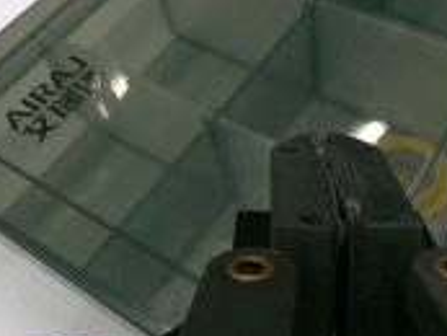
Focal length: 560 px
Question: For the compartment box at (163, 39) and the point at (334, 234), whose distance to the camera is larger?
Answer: the compartment box at (163, 39)

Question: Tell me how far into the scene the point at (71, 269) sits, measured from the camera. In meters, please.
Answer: 0.127 m

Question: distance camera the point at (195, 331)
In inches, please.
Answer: 2.4 in

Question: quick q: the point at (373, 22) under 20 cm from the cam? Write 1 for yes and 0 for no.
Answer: 1

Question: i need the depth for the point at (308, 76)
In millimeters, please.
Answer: 178 mm

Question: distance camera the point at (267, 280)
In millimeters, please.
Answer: 70 mm

